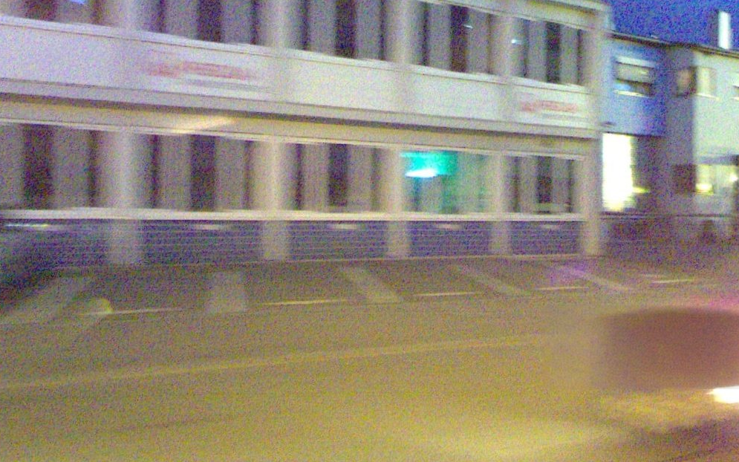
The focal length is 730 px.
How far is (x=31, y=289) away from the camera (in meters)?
11.6

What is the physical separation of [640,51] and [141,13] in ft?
80.8

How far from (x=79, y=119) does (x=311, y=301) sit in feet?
19.6

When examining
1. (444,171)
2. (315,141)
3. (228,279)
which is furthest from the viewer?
(444,171)

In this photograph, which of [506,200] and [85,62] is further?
[506,200]

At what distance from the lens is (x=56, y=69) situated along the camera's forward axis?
44.3ft

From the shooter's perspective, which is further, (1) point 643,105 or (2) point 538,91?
(1) point 643,105

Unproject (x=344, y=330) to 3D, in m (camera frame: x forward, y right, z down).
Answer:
(9.44, -0.31, 1.21)

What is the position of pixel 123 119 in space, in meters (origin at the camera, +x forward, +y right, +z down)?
(14.31, -4.68, -2.06)

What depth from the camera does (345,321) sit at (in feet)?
32.8

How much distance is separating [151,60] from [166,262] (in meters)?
3.77

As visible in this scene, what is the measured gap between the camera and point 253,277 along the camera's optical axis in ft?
45.1

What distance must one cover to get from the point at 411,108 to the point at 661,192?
20806mm

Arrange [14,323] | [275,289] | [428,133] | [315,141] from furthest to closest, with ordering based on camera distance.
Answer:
1. [428,133]
2. [315,141]
3. [275,289]
4. [14,323]

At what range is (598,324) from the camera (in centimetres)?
1048

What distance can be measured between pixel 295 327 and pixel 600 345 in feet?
12.6

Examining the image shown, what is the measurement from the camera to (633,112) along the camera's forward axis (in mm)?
31882

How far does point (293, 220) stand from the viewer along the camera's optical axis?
629 inches

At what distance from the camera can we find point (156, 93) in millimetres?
14201

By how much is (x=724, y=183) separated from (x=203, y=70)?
1035 inches

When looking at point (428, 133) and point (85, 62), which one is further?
point (428, 133)

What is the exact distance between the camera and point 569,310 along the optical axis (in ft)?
37.9

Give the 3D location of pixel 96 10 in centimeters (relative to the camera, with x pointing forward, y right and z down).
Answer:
(1572, -573, -448)
